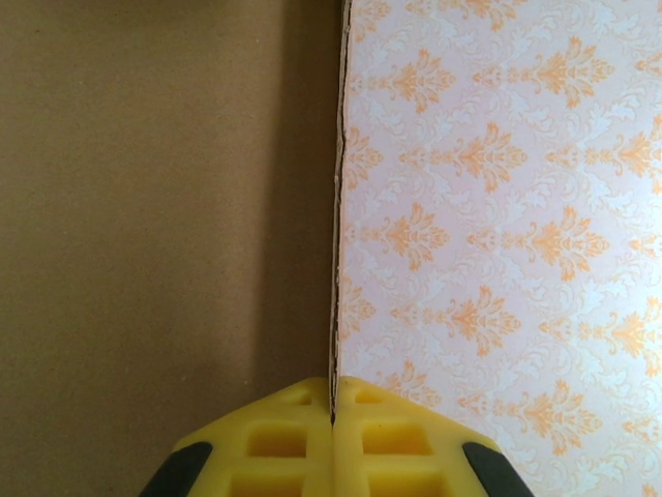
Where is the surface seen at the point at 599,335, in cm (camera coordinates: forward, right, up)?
(32.3, 21.3, -7.3)

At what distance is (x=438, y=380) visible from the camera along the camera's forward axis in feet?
1.169

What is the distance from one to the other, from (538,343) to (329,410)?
0.316 m

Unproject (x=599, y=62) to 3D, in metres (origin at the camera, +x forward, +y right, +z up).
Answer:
(0.332, 0.219, 0.151)

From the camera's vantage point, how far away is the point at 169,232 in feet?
0.506

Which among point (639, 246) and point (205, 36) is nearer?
point (205, 36)

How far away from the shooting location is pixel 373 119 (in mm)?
382

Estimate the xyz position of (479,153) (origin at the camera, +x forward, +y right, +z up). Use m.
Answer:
(0.355, 0.127, 0.080)

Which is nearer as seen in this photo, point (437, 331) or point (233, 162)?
point (233, 162)

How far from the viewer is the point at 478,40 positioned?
0.359 m

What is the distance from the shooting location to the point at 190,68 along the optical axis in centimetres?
16.5

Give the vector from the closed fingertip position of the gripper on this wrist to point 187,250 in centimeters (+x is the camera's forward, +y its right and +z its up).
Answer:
(5.9, -5.6, 3.3)

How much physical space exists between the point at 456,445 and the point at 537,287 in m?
0.313

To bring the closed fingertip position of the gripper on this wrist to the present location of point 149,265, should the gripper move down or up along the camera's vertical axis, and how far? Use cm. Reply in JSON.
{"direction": "up", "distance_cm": 2.7}

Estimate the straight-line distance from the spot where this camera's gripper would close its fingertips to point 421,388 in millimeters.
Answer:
292

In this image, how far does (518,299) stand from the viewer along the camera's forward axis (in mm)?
341

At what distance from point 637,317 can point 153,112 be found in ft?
1.199

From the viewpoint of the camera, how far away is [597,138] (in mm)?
330

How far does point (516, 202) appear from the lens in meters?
0.345

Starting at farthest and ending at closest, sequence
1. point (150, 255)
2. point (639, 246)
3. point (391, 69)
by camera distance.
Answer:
point (391, 69), point (639, 246), point (150, 255)

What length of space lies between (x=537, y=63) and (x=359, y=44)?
0.531 feet

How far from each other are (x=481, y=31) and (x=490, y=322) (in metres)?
0.258

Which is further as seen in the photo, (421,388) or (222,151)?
(421,388)

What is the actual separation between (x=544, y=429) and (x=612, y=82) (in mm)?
291

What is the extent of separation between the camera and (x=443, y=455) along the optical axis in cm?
6.1

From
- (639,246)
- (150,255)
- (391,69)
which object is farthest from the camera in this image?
(391,69)

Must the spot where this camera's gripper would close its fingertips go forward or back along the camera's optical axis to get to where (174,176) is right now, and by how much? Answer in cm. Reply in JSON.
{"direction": "forward", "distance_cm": 6.5}
